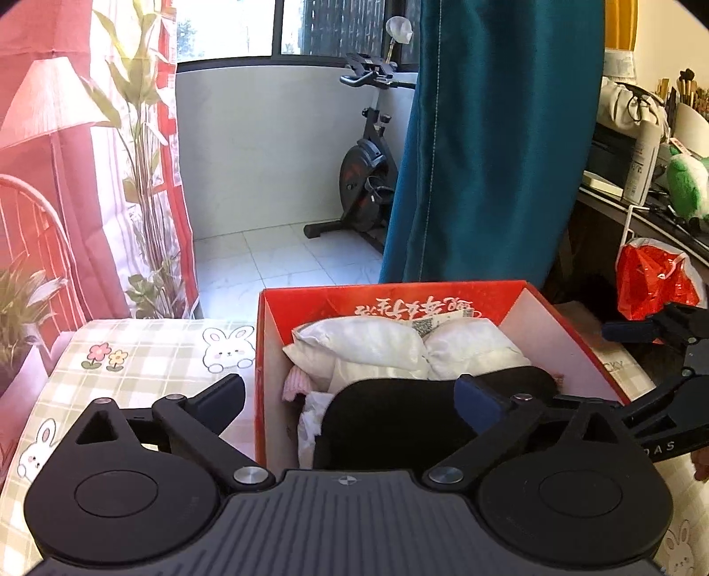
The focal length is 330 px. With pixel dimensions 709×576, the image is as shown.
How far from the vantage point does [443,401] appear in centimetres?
23.4

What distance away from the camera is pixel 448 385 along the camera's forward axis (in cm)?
24.7

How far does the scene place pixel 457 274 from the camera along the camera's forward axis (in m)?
0.512

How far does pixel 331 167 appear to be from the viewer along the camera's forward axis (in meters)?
1.893

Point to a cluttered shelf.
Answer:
(643, 177)

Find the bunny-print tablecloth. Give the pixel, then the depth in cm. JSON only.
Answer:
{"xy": [154, 355], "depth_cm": 38.8}

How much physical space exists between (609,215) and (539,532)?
1.932 feet

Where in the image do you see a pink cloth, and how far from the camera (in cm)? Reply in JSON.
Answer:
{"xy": [294, 383], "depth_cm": 25.7}

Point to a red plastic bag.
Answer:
(656, 284)

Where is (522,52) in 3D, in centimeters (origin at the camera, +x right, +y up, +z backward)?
(21.9, 31.1, -28.7)

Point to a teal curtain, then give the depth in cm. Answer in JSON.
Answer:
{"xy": [488, 133], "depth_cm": 36.9}

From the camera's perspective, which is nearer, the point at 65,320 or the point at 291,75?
the point at 65,320

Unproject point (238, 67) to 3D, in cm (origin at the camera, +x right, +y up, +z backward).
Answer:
(-59.3, 124.7, -138.8)

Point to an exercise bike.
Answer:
[368,177]

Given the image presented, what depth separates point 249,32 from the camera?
4.455 feet

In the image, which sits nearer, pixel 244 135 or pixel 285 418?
pixel 285 418

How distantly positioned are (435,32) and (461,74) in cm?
6.4

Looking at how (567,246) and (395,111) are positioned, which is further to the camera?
(395,111)

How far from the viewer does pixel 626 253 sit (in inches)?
12.50

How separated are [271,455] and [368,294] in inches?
7.39

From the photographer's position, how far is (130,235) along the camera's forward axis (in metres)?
0.580

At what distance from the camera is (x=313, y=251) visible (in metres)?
1.759

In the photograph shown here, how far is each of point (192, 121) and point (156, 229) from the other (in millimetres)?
1167
